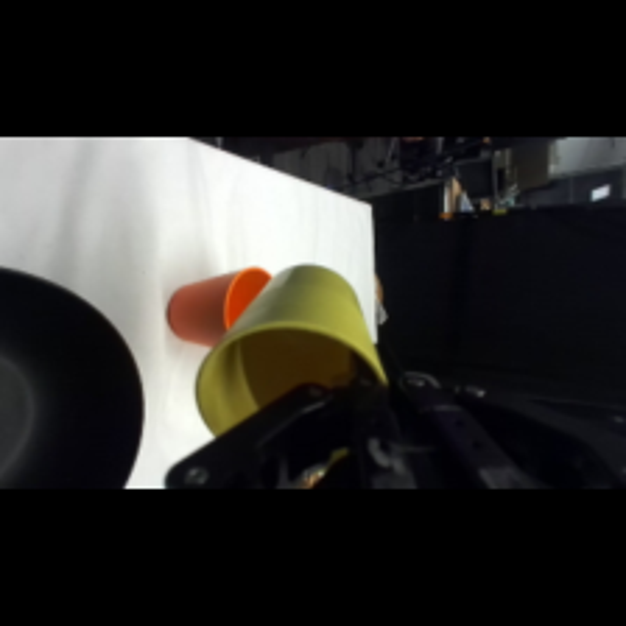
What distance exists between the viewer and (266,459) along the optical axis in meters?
0.090

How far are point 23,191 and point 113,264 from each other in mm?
71

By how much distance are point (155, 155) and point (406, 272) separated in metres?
1.571

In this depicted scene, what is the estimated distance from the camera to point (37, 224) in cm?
23.1

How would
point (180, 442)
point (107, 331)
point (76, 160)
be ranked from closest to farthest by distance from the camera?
point (107, 331)
point (76, 160)
point (180, 442)

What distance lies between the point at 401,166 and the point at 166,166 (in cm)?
445.2

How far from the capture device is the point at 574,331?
142.1cm

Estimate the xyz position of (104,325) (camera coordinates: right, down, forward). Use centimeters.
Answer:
(-12.7, 0.5, 20.4)

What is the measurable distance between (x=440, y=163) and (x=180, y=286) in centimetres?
443.3

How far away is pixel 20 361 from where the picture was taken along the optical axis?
0.710 ft

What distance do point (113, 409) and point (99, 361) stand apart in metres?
0.033

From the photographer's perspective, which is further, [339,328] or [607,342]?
[607,342]

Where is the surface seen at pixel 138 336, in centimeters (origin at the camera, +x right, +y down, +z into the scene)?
(-15.1, 1.7, 29.0)

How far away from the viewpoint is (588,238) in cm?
139.5

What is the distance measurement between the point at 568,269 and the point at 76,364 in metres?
1.739

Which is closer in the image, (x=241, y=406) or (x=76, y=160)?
(x=241, y=406)

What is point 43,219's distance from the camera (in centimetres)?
23.4

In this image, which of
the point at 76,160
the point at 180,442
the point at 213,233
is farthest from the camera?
the point at 213,233

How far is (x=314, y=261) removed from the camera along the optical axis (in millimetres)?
536

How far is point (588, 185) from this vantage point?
3.672 metres

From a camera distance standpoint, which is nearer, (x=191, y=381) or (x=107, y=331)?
(x=107, y=331)

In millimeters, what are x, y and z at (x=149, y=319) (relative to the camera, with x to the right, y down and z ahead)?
(-146, 2, 299)

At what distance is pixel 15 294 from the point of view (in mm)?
181
